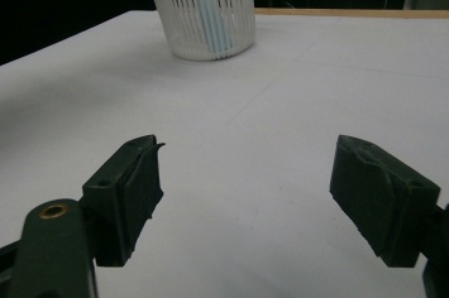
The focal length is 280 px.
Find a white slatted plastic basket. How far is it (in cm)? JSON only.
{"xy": [208, 20], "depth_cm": 31.3}
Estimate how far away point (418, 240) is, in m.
0.07
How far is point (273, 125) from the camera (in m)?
0.23
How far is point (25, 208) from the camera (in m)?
0.21
